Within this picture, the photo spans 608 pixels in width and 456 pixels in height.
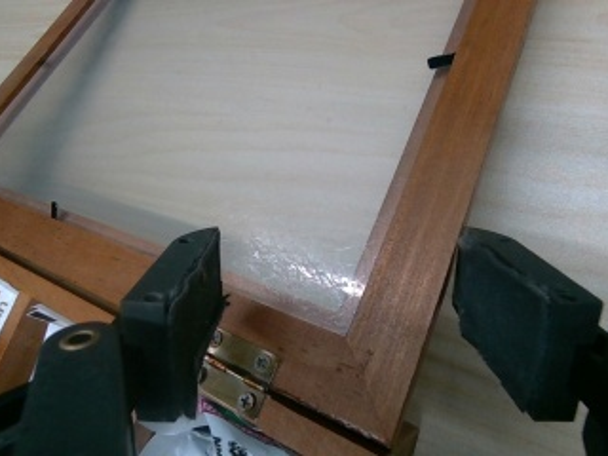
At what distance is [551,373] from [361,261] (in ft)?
0.29

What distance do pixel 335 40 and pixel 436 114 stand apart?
9.0 cm

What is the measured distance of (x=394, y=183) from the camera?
0.395 ft

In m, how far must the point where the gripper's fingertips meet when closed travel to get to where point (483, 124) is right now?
0.05

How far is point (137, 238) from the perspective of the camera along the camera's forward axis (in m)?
0.20

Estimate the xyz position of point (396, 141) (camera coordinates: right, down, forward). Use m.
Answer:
(0.036, -0.034, 0.162)

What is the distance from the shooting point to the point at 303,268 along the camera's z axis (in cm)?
16.1

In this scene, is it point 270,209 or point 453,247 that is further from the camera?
point 270,209

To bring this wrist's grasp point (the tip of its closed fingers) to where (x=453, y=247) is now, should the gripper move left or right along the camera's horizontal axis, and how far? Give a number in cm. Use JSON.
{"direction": "right", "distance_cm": 2.7}

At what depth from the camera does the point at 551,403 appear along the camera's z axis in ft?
0.23

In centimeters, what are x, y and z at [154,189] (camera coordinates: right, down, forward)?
(-7.4, -1.9, 20.6)

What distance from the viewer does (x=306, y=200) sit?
0.17m

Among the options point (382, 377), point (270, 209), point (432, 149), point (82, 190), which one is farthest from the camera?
point (82, 190)

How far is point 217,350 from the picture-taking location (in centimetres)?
10.8

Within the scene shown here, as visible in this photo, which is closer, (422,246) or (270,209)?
(422,246)

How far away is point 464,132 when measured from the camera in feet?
0.38

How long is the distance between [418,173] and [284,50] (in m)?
0.12

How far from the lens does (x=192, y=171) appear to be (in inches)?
7.85

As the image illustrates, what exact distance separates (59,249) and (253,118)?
9.9 centimetres

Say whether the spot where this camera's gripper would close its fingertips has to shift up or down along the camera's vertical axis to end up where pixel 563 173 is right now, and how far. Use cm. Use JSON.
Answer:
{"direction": "up", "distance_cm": 2.4}

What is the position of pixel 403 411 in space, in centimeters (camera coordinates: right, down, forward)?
(2.2, 4.0, 9.0)

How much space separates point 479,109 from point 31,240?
6.39 inches

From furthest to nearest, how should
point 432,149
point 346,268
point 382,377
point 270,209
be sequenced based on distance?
point 270,209, point 346,268, point 432,149, point 382,377

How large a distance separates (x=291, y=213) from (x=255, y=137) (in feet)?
0.15

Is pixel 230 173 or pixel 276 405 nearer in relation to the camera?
pixel 276 405

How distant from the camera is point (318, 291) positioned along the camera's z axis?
0.15 metres

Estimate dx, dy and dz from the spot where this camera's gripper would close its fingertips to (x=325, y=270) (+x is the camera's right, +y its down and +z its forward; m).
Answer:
(0.000, 0.010, 0.045)
